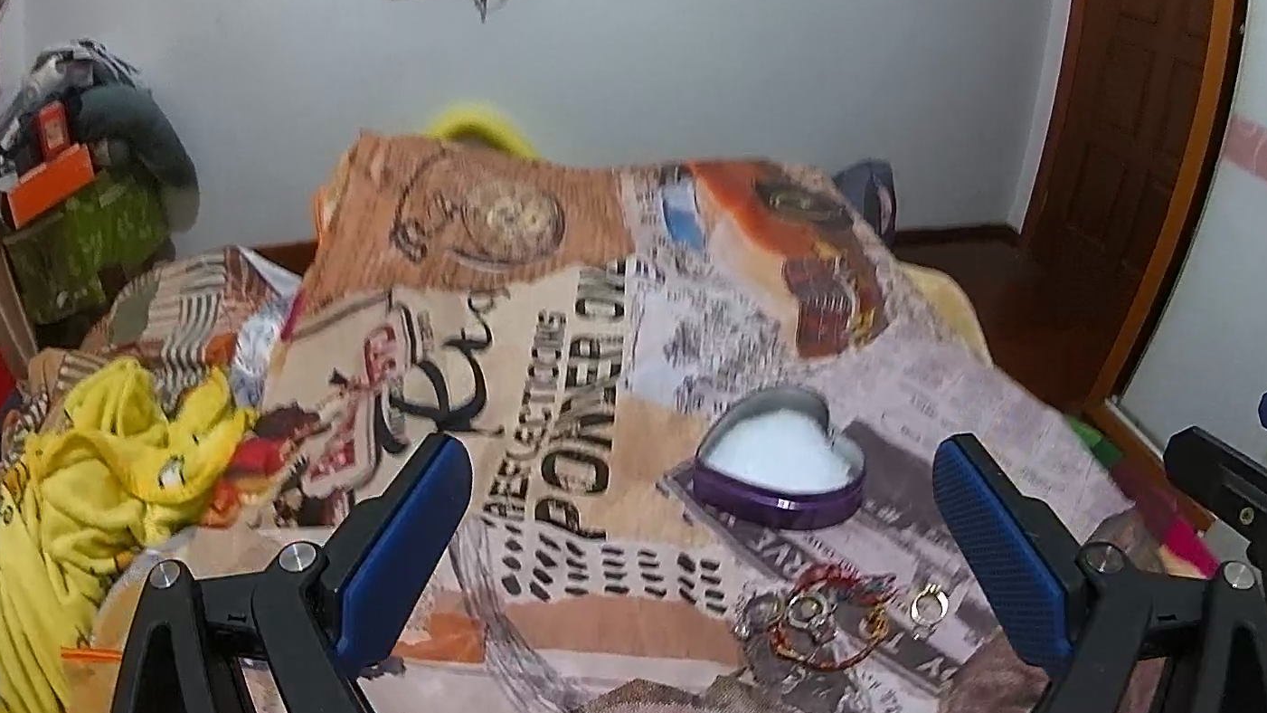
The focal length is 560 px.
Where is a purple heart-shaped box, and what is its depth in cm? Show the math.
Position in the image: (781, 467)
Edges: (697, 448), (865, 465)
Size in pixels = sqrt((865 - 697)**2 + (465 - 448)**2) = 169 px
Actual size ~ 10.0 cm
Distance from the camera = focal length * actual size / size in pixels = 560 * 10.0 / 169 = 33.1 cm
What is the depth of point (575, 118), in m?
1.42
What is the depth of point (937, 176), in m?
1.91
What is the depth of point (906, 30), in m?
1.57
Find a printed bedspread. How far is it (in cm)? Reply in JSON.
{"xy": [556, 351], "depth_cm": 41.1}
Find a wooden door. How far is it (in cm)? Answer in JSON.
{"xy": [1134, 42], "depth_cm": 136.3}
